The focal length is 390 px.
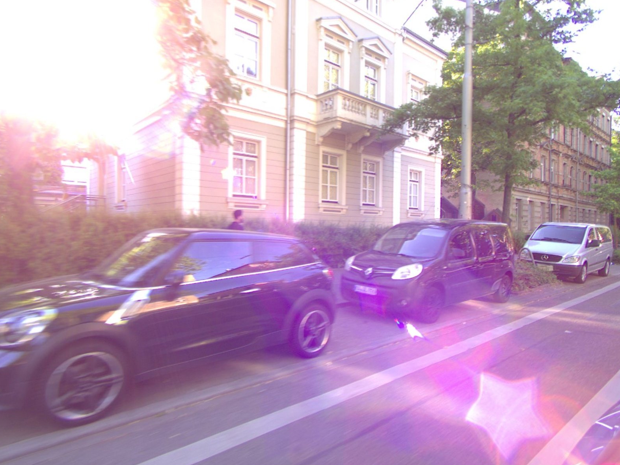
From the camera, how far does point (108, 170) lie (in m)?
16.2

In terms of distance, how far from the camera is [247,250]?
14.3 ft

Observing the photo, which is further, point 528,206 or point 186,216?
point 528,206

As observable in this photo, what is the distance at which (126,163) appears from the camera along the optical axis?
1444 cm

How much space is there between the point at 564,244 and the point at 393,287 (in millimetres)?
9362

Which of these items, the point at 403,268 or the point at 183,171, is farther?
the point at 183,171

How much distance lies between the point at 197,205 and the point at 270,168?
2884 mm

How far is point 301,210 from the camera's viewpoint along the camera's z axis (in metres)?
13.3

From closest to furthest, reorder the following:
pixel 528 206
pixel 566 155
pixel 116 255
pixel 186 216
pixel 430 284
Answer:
pixel 116 255 < pixel 430 284 < pixel 186 216 < pixel 528 206 < pixel 566 155

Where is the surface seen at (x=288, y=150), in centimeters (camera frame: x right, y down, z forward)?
(-72, -264, 1300)

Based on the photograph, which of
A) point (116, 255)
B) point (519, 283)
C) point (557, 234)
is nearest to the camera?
point (116, 255)

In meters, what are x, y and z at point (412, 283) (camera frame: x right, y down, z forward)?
(1.68, 0.80, 6.54)

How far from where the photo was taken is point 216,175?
1140cm

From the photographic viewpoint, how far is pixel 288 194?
515 inches

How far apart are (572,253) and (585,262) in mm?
489

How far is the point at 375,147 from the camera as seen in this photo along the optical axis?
16.0 meters

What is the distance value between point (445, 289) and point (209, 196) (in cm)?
708

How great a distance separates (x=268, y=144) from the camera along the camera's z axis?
12.7 m

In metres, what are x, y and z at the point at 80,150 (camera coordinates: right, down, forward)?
(-7.31, -2.52, 12.15)

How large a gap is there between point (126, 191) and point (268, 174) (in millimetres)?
5853

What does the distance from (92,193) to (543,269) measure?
18545 millimetres

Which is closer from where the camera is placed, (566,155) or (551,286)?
(551,286)

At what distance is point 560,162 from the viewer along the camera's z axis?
32283mm
